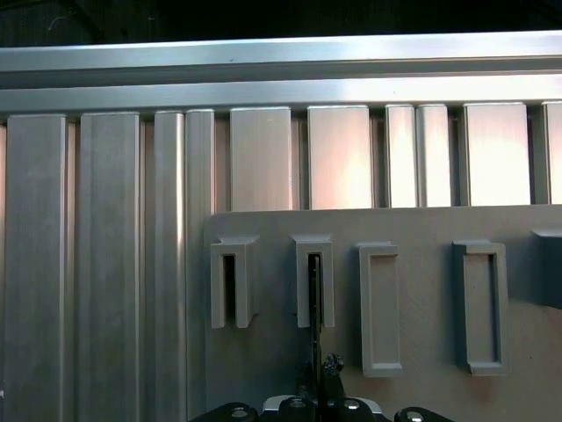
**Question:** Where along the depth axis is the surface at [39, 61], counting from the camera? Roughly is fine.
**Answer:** 18 cm

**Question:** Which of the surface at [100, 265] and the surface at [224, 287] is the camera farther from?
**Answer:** the surface at [100, 265]

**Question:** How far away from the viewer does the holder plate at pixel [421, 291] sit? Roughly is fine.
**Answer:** 17 cm

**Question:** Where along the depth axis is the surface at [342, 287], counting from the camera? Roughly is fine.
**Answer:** 17 cm

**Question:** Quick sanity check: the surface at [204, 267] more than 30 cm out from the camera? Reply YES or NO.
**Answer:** NO

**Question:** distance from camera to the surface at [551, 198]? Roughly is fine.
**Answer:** 17 cm

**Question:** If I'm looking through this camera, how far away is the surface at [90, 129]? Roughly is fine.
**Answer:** 18 cm

